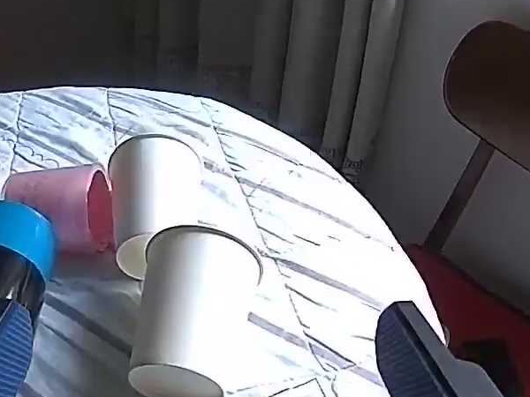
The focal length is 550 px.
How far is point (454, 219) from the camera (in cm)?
81.6
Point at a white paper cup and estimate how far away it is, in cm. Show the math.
Location: (203, 273)
Endpoints: (141, 302), (242, 331)
Size in pixels = sqrt((242 - 141)^2 + (331 - 302)^2) = 105 px
Real size: about 5.5 cm
Depth = focal length * real size / size in pixels = 550 * 5.5 / 105 = 28.8 cm
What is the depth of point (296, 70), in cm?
96.5
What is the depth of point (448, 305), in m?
0.697
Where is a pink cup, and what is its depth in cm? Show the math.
Location: (76, 198)
Endpoints: (54, 169), (64, 250)
Size in pixels = sqrt((64 - 54)^2 + (250 - 169)^2) = 82 px
Real size: about 5.6 cm
Depth = focal length * real size / size in pixels = 550 * 5.6 / 82 = 37.6 cm
